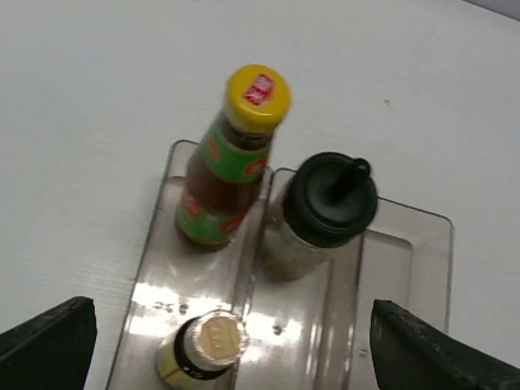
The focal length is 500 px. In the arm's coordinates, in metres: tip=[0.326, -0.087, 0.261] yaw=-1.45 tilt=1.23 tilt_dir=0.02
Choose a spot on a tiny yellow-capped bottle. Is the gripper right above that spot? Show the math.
Tiny yellow-capped bottle: pixel (201, 350)
Spot straight below the gripper: (165, 367)
Offset right in the image ≈ 0.009 m
Offset up in the image ≈ 0.000 m
Image right, in the arm's axes = (cos(yaw), sin(yaw)) = (cos(-1.45), sin(-1.45)) = (0.121, -0.993)
Image up, in the arm's axes = (-sin(yaw), cos(yaw)) = (0.993, 0.121)
Move = offset right · image right + offset up · image up = 0.009 · (0.121, -0.993) + 0.000 · (0.993, 0.121) = (0.001, -0.009) m
Target = tip + move = (0.326, -0.087) + (0.001, -0.009) = (0.327, -0.096) m
Distance to move = √(0.001² + (-0.009)²) = 0.009 m
Lined up (within 0.02 m)? 0.009 < 0.02, so yes
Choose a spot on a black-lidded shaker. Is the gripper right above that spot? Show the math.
Black-lidded shaker: pixel (321, 212)
Spot straight below the gripper: (165, 367)
Offset right in the image ≈ 0.091 m
Offset up in the image ≈ 0.098 m
Image right, in the arm's axes = (cos(yaw), sin(yaw)) = (cos(-1.45), sin(-1.45)) = (0.121, -0.993)
Image up, in the arm's axes = (-sin(yaw), cos(yaw)) = (0.993, 0.121)
Move = offset right · image right + offset up · image up = 0.091 · (0.121, -0.993) + 0.098 · (0.993, 0.121) = (0.108, -0.079) m
Target = tip + move = (0.326, -0.087) + (0.108, -0.079) = (0.434, -0.166) m
Distance to move = √(0.108² + (-0.079)²) = 0.134 m
Lined up (within 0.02 m)? 0.134 ≥ 0.02, so no
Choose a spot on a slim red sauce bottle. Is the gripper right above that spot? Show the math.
Slim red sauce bottle: pixel (227, 172)
Spot straight below the gripper: (165, 367)
Offset right in the image ≈ 0.023 m
Offset up in the image ≈ 0.104 m
Image right, in the arm's axes = (cos(yaw), sin(yaw)) = (cos(-1.45), sin(-1.45)) = (0.121, -0.993)
Image up, in the arm's axes = (-sin(yaw), cos(yaw)) = (0.993, 0.121)
Move = offset right · image right + offset up · image up = 0.023 · (0.121, -0.993) + 0.104 · (0.993, 0.121) = (0.106, -0.010) m
Target = tip + move = (0.326, -0.087) + (0.106, -0.010) = (0.432, -0.097) m
Distance to move = √(0.106² + (-0.010)²) = 0.106 m
Lined up (within 0.02 m)? 0.106 ≥ 0.02, so no
